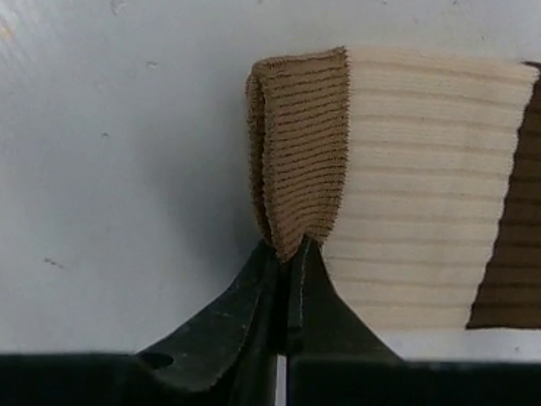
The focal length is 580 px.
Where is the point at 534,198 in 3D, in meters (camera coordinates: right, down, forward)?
(0.075, -0.001, 0.159)

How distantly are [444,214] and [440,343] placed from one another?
0.147 feet

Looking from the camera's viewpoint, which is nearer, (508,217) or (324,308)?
(324,308)

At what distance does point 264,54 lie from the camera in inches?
5.33

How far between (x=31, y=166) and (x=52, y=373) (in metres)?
0.111

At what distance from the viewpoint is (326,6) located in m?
0.133

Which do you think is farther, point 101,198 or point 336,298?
point 101,198

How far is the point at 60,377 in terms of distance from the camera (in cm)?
3.4

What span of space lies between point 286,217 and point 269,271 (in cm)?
2.1

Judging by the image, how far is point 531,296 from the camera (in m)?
0.170

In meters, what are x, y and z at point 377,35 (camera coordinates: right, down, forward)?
(0.026, -0.041, 0.138)

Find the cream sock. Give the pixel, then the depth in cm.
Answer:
[430,186], 15.3 cm

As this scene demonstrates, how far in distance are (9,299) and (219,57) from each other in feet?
0.259

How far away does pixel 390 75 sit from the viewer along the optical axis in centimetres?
14.1

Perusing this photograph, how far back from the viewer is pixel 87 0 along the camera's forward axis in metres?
0.125

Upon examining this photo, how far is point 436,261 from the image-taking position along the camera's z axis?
0.162 m

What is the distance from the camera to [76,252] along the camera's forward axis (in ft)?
0.478

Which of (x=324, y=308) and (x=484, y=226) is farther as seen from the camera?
(x=484, y=226)
